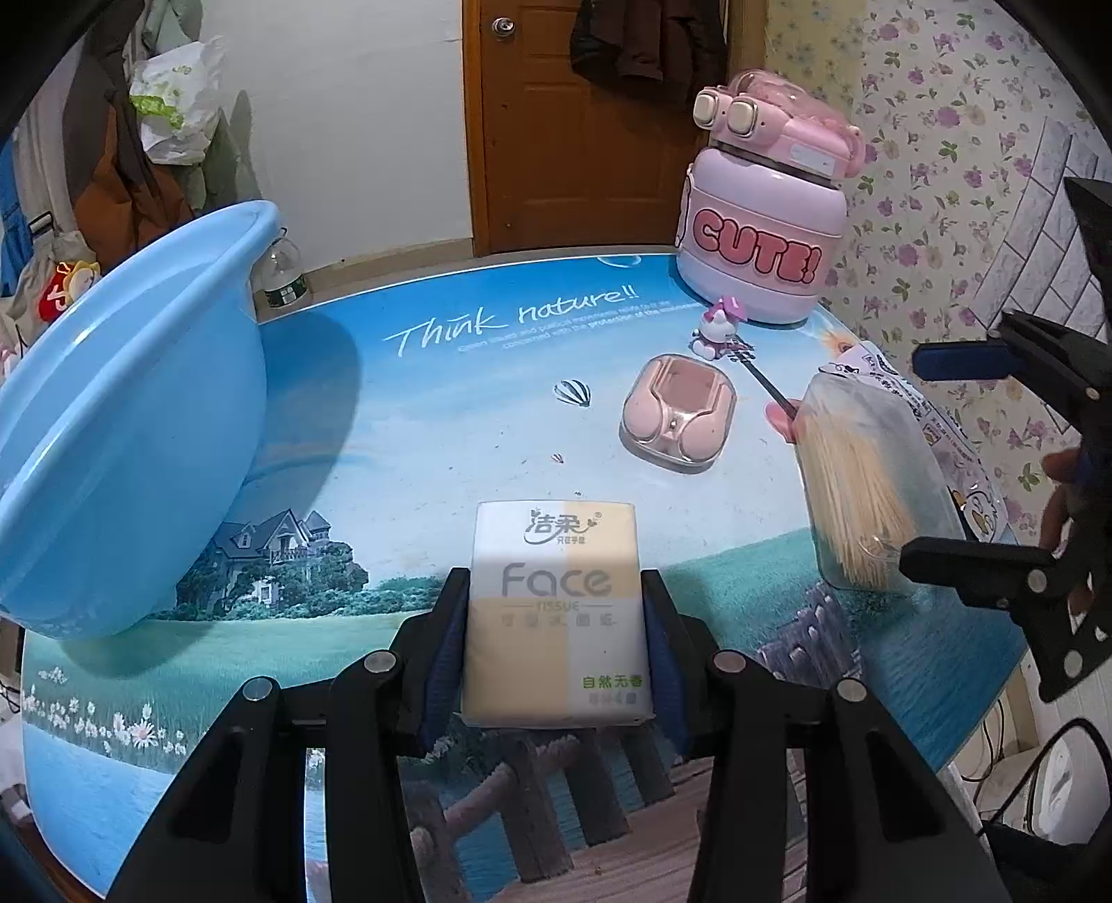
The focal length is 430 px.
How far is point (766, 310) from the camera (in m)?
0.222
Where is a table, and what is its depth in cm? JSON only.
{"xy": [445, 390], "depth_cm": 18.8}
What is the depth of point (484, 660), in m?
0.095
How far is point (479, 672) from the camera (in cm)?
9.3
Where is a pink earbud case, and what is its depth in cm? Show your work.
Position in the image: (678, 414)
Edges: (628, 395), (729, 428)
Span in the image = sqrt((729 - 628)**2 + (428 - 395)**2) = 106 px
Real span ~ 3.9 cm
Distance from the camera = focal length * real span / span in the image = 430 * 3.9 / 106 = 15.8 cm
